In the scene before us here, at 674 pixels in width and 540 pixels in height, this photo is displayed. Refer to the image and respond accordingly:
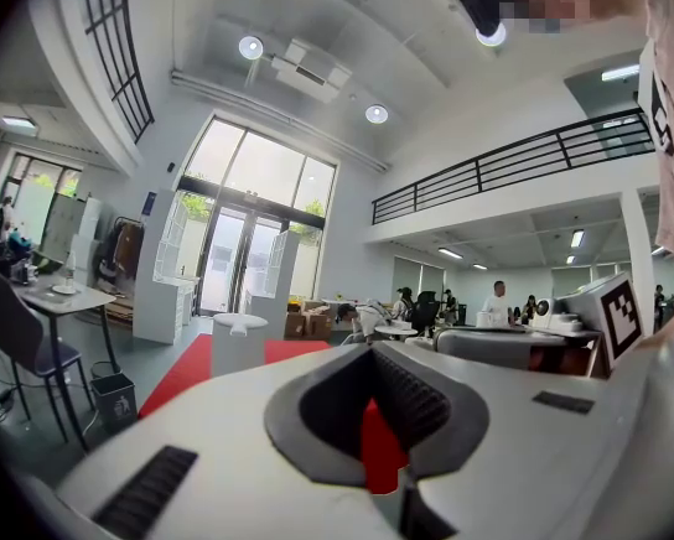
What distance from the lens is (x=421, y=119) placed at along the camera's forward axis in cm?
377.5

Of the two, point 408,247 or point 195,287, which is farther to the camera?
point 408,247

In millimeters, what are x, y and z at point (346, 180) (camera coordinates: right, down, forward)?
(216, -2441, 4732)

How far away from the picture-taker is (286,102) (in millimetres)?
3504

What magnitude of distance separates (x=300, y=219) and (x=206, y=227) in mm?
2089

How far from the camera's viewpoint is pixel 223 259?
12.485 ft

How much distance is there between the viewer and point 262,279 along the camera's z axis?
421.6 centimetres

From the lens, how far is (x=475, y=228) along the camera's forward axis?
10.576 ft

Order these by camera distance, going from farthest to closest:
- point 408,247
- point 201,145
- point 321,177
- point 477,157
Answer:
1. point 408,247
2. point 321,177
3. point 201,145
4. point 477,157

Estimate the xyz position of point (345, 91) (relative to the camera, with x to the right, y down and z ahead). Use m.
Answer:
(0.063, -4.336, 3.405)

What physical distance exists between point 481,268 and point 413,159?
4982 millimetres

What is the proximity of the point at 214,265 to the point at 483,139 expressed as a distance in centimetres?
603.9

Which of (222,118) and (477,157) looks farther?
(222,118)

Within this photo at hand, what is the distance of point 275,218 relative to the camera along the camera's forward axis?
4.245m

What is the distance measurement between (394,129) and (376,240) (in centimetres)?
342.0

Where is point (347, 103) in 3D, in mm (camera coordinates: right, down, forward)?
(152, -4299, 3781)

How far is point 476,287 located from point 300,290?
648.6 cm

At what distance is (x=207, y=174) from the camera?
3403 millimetres

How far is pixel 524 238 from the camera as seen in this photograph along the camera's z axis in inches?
116.24

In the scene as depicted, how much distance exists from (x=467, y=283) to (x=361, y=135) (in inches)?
264.25

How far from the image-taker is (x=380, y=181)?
500.2 cm

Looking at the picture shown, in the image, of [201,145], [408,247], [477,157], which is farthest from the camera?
[408,247]
